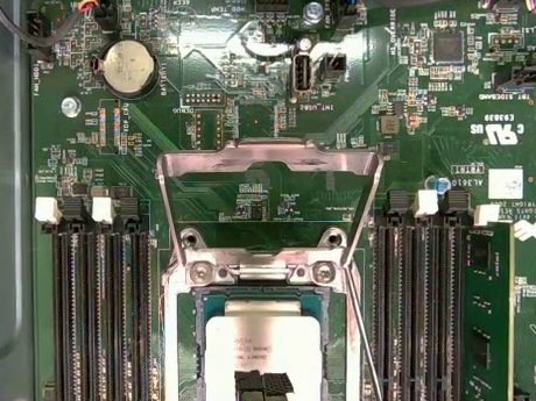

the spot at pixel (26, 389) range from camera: 17.0 centimetres.
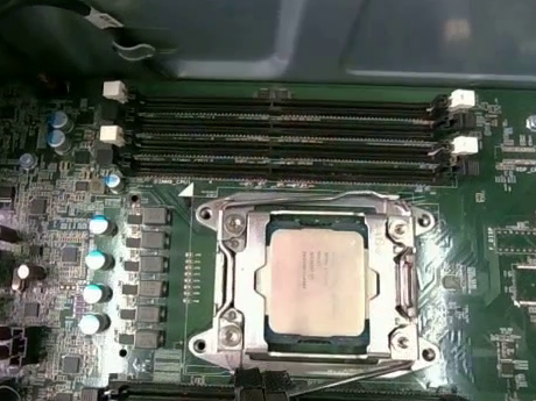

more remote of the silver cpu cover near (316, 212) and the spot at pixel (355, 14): The silver cpu cover near (316, 212).
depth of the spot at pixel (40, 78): 19.3 centimetres.
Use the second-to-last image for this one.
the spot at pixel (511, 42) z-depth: 18.4 centimetres.
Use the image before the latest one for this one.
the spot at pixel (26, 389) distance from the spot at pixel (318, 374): 11.3 centimetres.
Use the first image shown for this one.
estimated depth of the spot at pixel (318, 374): 17.1 centimetres.
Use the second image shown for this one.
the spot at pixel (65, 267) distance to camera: 19.2 centimetres.
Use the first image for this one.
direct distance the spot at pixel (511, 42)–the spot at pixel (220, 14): 11.3 centimetres.
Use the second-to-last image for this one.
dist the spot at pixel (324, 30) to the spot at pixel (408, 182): 6.8 centimetres.
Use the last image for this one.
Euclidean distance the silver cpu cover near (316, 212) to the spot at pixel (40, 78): 13.1 centimetres.
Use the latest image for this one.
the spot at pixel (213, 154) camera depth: 20.4 centimetres.
